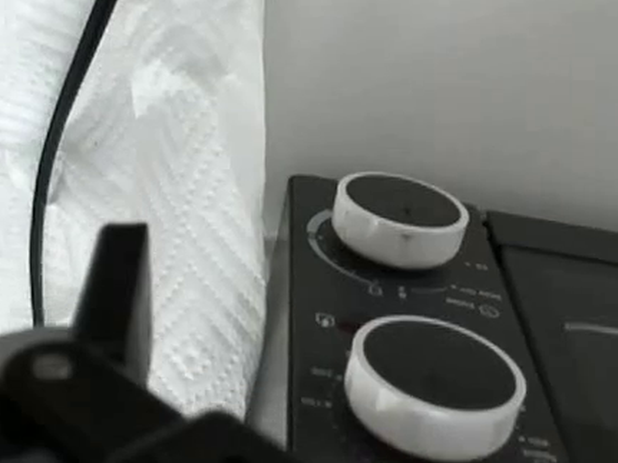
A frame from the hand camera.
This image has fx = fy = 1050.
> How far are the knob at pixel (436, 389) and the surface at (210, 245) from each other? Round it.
11 cm.
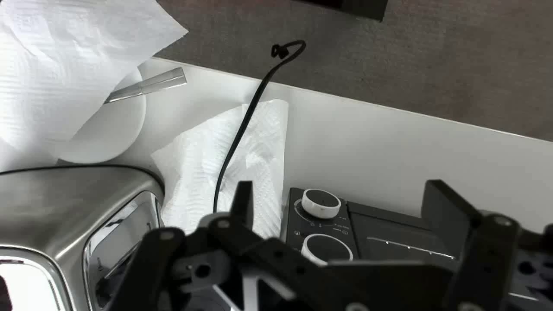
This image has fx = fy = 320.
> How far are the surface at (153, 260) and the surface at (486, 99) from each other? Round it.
130 cm.
